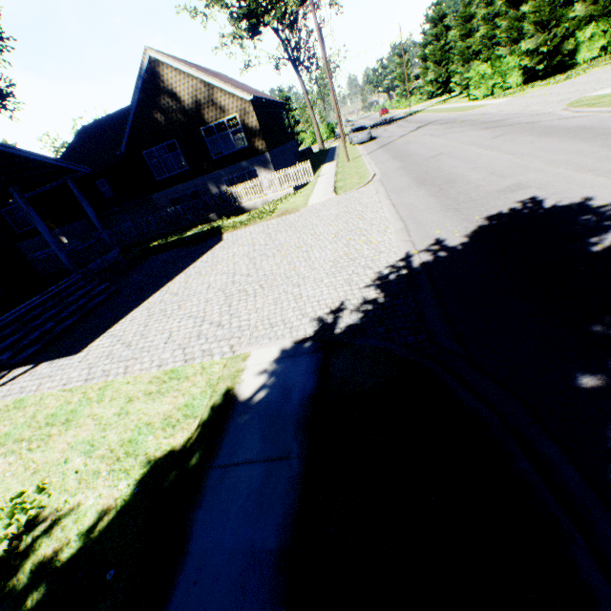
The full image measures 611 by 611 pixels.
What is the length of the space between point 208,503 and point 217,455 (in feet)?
1.80

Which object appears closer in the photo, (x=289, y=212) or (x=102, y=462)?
(x=102, y=462)

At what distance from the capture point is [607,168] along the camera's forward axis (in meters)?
7.33

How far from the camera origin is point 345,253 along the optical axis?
7812 mm

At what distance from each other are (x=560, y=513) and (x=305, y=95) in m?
46.8

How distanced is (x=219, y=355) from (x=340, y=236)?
5.21 m

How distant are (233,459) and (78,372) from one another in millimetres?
5572

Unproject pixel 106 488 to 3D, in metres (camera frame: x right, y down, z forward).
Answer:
(-2.55, 2.34, 3.92)

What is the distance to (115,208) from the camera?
96.1 ft

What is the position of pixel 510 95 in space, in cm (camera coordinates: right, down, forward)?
(1770, -1811, 2641)

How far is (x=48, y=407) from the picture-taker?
6.14 m

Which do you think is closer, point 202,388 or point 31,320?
point 202,388

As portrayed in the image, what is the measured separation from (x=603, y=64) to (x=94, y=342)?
127 ft

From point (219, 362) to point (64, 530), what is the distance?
9.30 feet

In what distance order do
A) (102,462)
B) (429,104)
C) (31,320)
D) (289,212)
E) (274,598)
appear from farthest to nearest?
(429,104), (289,212), (31,320), (102,462), (274,598)

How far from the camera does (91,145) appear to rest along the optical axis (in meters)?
30.0

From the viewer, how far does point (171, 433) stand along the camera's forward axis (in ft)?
14.3

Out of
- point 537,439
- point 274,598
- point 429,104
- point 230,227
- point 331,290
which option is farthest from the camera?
point 429,104

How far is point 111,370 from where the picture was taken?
6574 millimetres

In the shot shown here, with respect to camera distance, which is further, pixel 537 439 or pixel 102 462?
pixel 102 462

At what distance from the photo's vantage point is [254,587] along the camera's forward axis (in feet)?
8.02

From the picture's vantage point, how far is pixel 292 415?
3.81 meters

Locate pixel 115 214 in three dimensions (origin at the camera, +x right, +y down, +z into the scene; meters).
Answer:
(-19.24, -9.21, 30.86)
